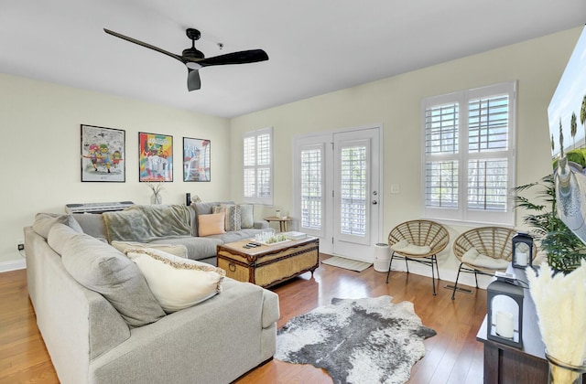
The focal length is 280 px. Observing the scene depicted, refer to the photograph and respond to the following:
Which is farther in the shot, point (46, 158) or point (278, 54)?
point (46, 158)

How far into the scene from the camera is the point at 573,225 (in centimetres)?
108

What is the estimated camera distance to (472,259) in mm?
2879

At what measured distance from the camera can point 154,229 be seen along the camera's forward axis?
12.6ft

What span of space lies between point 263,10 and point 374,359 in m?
2.81

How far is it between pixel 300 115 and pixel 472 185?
9.53 feet

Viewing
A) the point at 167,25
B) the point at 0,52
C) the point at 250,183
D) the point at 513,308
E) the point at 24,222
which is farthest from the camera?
the point at 250,183

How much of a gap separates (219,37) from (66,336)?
2.67m

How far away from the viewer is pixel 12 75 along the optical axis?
3766mm

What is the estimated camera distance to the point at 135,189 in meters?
4.93

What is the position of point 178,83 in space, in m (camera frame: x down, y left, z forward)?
(-1.57, 1.66, 4.08)

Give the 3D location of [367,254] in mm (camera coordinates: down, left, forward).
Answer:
(940, -1119, 4230)

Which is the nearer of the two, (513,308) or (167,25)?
(513,308)

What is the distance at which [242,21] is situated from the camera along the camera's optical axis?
252cm

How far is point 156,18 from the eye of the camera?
247 cm

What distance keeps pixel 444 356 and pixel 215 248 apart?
2758 mm

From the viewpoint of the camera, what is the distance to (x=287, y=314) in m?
2.62

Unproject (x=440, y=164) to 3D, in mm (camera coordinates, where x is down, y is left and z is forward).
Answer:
(-345, -1828, 3488)

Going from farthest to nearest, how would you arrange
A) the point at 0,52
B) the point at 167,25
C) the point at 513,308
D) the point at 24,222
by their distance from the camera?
the point at 24,222 → the point at 0,52 → the point at 167,25 → the point at 513,308

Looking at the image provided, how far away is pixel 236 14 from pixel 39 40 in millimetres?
2113

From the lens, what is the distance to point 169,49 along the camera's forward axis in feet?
9.97

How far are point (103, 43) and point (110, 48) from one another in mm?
98

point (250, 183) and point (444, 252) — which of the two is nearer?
point (444, 252)
